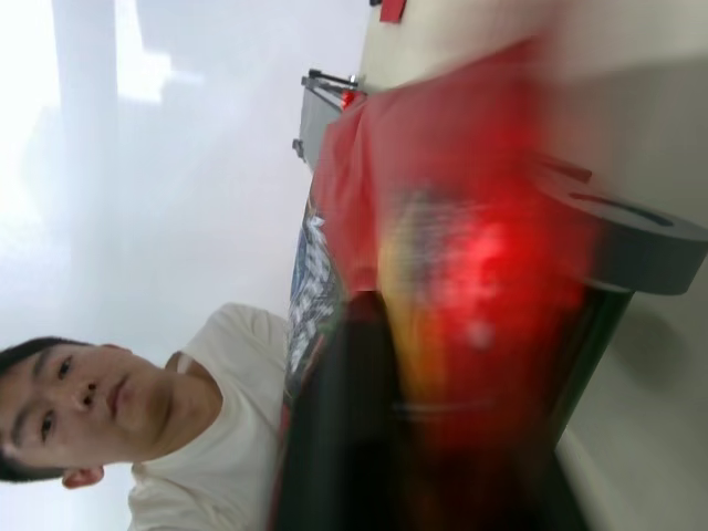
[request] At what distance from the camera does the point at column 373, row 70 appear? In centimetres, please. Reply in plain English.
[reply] Roughly 57.7 centimetres.
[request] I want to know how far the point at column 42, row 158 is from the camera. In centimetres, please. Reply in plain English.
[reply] I'd estimate 79.8 centimetres.
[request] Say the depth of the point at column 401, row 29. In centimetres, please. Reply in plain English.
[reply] That's 48.3 centimetres.
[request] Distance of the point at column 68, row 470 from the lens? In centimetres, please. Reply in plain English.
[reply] It's roughly 51.9 centimetres from the lens.
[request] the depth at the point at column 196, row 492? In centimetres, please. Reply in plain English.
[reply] Maybe 58.8 centimetres.
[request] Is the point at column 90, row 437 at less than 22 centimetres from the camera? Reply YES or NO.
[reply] NO
